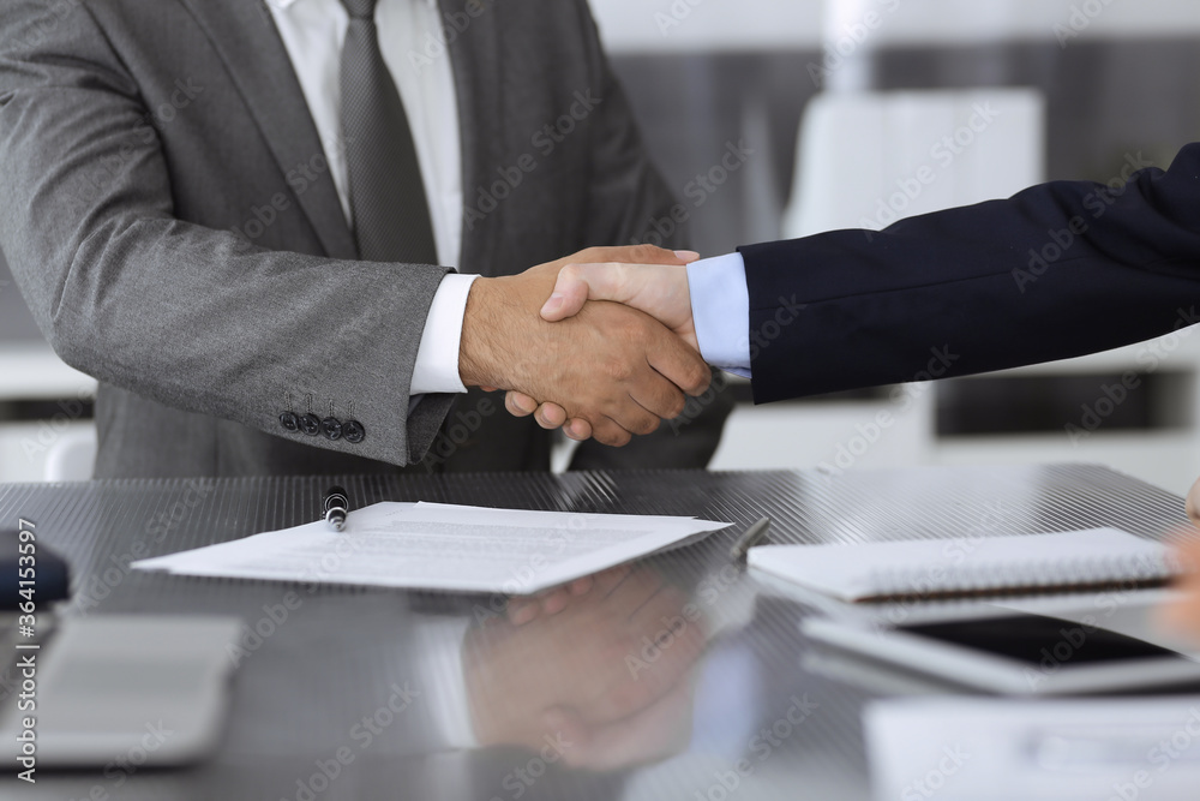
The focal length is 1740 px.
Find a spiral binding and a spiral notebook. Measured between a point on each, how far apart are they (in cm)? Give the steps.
Spiral binding: at (1026, 577), depth ≈ 85.8 cm
Spiral notebook: at (971, 565), depth ≈ 87.8 cm
Difference in the image plane ≈ 2.3 cm
Depth difference = 87.8 − 85.8 = 2.0 cm
Distance = √(difference in the image plane² + depth difference²) = √(2.3² + 2.0²) = 3.0 cm
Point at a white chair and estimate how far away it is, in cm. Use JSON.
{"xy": [912, 154], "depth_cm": 265.4}
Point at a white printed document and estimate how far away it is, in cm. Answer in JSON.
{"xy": [444, 547], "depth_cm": 95.9}
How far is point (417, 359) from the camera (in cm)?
120.0
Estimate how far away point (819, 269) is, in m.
1.227
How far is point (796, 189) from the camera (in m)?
2.741
